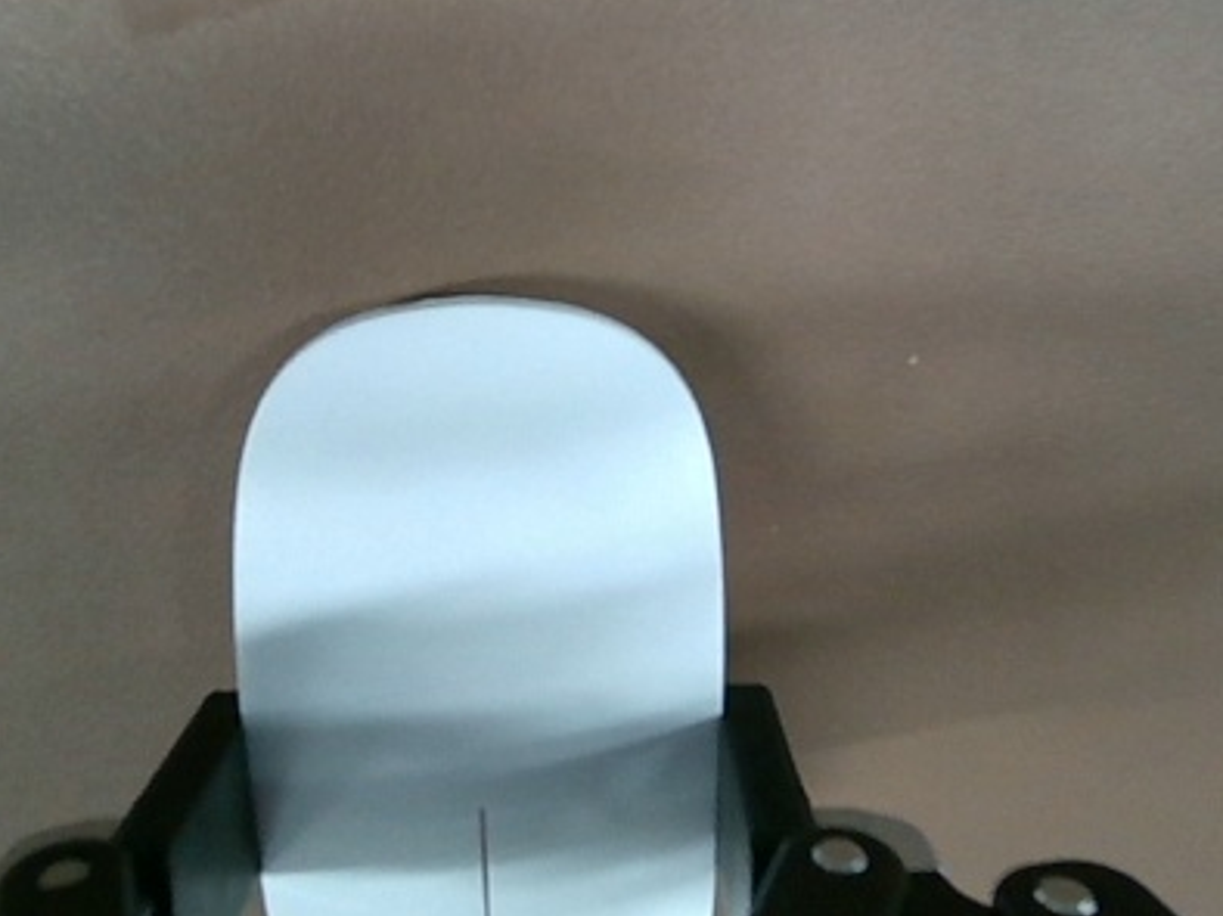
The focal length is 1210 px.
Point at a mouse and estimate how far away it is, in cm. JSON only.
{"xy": [476, 516], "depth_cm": 14.1}
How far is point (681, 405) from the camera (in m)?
0.141
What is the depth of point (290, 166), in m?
0.143
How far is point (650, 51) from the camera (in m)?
0.140
